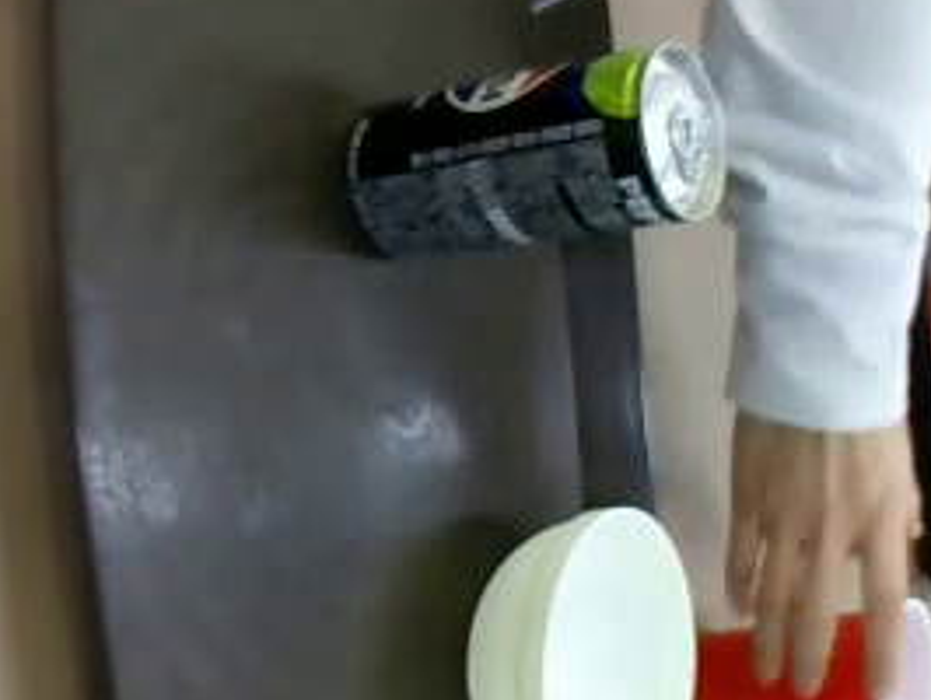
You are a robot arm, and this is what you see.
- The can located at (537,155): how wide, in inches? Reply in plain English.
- Something like 2.1 inches.
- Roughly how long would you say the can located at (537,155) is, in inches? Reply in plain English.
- About 4.7 inches, I think.
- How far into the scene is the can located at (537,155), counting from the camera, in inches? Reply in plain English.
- Somewhere near 14.3 inches.
